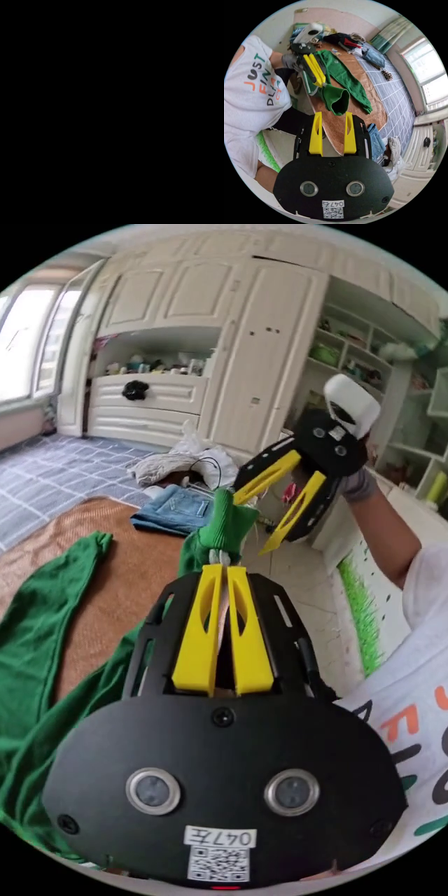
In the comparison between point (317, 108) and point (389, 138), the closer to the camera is point (317, 108).
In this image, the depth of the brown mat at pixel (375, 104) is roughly 26 inches.
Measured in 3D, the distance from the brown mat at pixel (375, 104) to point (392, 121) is 15 inches.
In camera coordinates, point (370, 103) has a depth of 24 inches.
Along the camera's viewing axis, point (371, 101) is 26 inches out.
